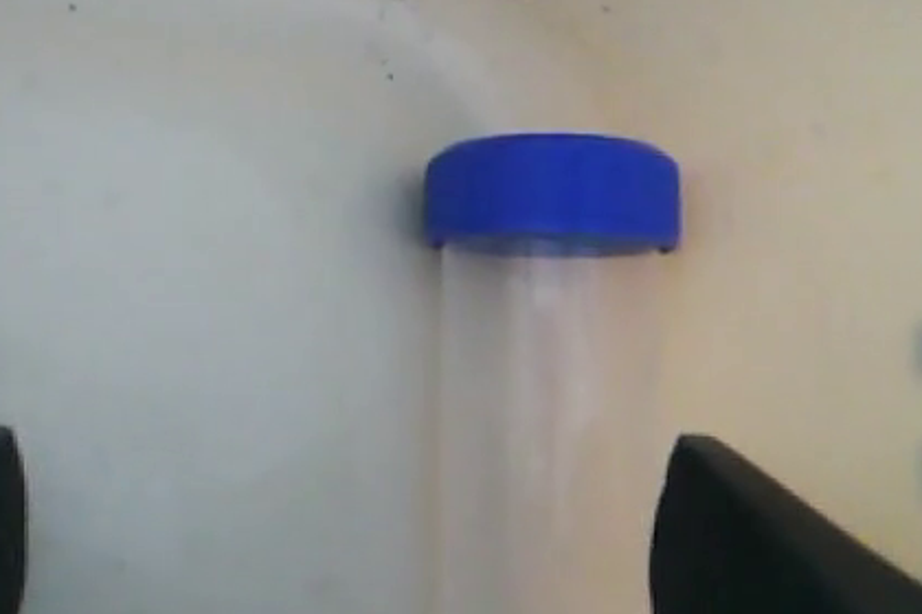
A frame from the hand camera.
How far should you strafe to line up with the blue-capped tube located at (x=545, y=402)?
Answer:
Right by 0.03 metres
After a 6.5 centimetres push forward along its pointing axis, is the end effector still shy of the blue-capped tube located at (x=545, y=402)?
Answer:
Nope
